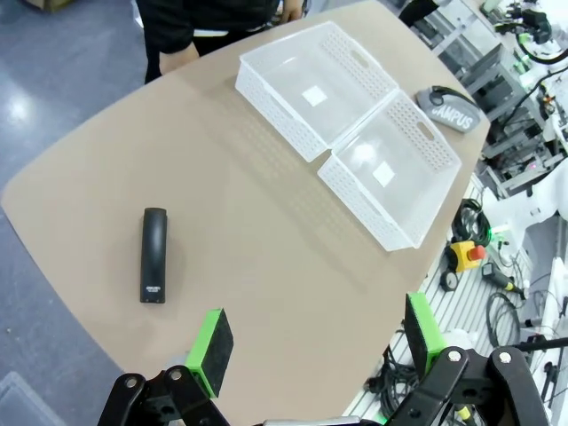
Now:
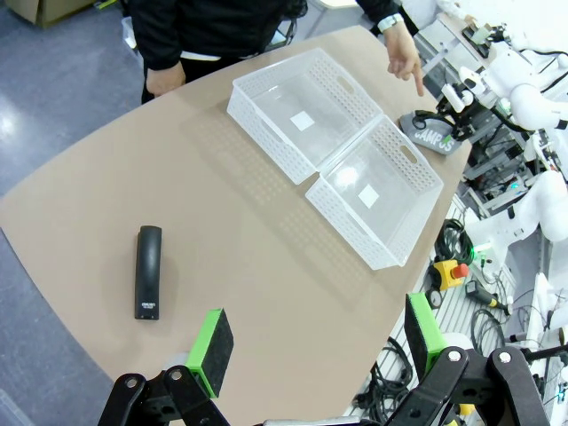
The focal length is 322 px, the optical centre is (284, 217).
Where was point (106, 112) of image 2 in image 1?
[118, 92]
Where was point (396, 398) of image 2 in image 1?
[408, 382]
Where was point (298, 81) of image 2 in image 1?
[310, 55]
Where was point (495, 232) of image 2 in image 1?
[513, 214]
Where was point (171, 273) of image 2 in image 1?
[177, 256]
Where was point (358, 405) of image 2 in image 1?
[370, 389]
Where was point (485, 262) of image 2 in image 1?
[503, 244]
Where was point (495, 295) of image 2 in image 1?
[512, 278]
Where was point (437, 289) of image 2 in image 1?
[453, 271]
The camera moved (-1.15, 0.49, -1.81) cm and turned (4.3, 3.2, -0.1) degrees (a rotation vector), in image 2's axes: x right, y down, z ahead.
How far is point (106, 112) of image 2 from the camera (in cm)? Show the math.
Same point in image 1: (118, 92)
Lens distortion: too large to triangulate
Estimated depth ≈ 144.5 cm
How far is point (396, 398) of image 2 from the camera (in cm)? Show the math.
Same point in image 1: (408, 382)
Lens distortion: too large to triangulate
Estimated depth ≈ 63.8 cm
